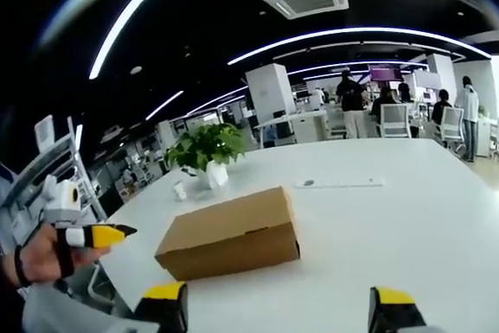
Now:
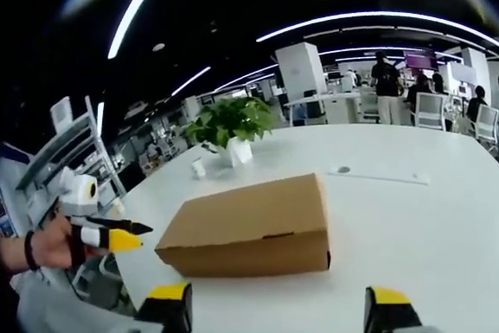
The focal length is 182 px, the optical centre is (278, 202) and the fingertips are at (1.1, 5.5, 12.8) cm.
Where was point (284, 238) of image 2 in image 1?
[260, 232]
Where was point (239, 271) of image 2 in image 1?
[226, 268]
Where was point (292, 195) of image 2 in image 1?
[265, 203]
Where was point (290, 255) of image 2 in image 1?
[266, 248]
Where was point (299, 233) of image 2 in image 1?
[272, 227]
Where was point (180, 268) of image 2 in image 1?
[175, 272]
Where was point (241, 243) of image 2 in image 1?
[229, 240]
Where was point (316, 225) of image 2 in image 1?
[284, 220]
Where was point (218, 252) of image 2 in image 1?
[209, 252]
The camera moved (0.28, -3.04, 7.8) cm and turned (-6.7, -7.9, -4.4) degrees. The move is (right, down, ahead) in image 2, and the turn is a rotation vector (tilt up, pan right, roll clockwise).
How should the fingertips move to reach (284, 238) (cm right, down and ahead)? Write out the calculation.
In image 1: (260, 232)
Lens distortion: small
Without the rotation = (260, 232) rotated by (6.7, 7.9, 4.4) degrees = (284, 210)
Shift in y = 210 - 238 = -28 px
Pixels from centre = 210 - 202 = 8 px
Depth = (focal length * move down - pixels from centre * move ahead) / shift = (182 * (-3.04) - 8 * 7.8) / (-28) = (-553.28 - 62.4) / (-28) = -615.68 / (-28) = 22.0 cm
Right of the camera = (x - centre x) * depth / focal length = (284 - 278) * 22.0 / 182 = 0.7 cm
Down from the camera = (y - centre y) * depth / focal length = (238 - 202) * 22.0 / 182 = 4.4 cm
Offset = (right, down, depth) - fingertips = (0.7, 4.4, 22.0) - (1.1, 5.5, 12.8) = (-0.4, -1.1, 9.2) cm
Between the fingers? no
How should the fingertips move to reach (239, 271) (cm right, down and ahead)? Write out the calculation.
In image 1: (226, 268)
Lens distortion: small
Without the rotation = (226, 268) rotated by (6.7, 7.9, 4.4) degrees = (250, 240)
Shift in y = 240 - 271 = -31 px
Pixels from centre = 240 - 202 = 38 px
Depth = (focal length * move down - pixels from centre * move ahead) / shift = (182 * (-3.04) - 38 * 7.8) / (-31) = (-553.28 - 296.4) / (-31) = -849.68 / (-31) = 27.4 cm
Right of the camera ~ -6.1 cm
Down from the camera ~ 11.0 cm
Offset = (right, down, depth) - fingertips = (-6.1, 11.0, 27.4) - (1.1, 5.5, 12.8) = (-7.2, 5.5, 14.6) cm
Between the fingers? no
